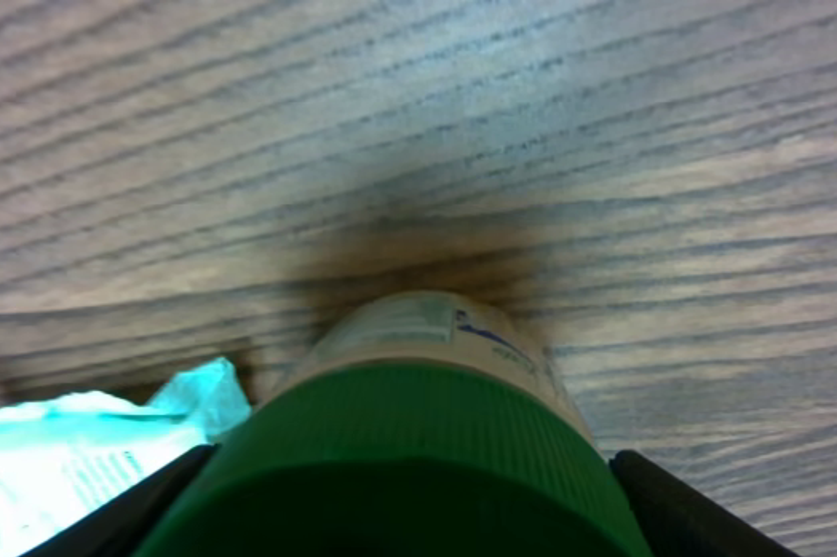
Along the camera's viewing axis, the green ribbed lid is 5.6 centimeters out.
For the arm to point straight at the green ribbed lid, its up/down shift in the gripper's own frame is 3.0 centimeters up.
